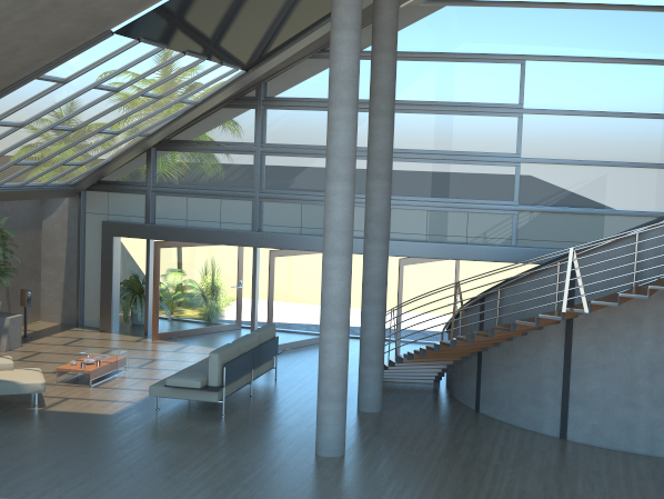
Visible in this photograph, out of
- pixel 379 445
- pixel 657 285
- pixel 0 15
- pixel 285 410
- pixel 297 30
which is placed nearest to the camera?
pixel 0 15

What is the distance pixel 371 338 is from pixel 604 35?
7.36 m

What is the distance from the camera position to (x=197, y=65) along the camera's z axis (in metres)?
15.7

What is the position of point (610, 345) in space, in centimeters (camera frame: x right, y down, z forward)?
(372, 128, 1299)

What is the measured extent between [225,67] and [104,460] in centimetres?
732

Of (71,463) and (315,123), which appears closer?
(71,463)

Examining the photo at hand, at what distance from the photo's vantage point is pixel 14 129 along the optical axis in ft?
48.7

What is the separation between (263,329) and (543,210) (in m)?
5.61

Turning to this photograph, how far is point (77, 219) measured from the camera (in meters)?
21.0

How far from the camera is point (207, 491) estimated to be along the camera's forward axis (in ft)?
36.4

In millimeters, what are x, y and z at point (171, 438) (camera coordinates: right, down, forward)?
(-2095, 2475, 13121)

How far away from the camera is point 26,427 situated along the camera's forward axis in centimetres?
1347

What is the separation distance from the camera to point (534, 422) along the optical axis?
13.8 metres

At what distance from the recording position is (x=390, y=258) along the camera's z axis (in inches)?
1493

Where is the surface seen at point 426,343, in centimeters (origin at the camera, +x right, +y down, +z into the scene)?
(184, 183, 1900)

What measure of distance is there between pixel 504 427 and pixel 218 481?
15.1 feet

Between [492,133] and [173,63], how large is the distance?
19.8 ft

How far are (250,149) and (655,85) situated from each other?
7.69 meters

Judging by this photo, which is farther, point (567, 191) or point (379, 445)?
point (567, 191)

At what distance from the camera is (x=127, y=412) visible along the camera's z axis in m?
14.3

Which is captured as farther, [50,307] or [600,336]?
[50,307]

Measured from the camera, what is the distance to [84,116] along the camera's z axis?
15.8 metres

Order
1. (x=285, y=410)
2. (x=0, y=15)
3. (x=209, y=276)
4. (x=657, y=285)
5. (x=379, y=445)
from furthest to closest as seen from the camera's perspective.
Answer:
(x=209, y=276)
(x=285, y=410)
(x=379, y=445)
(x=657, y=285)
(x=0, y=15)
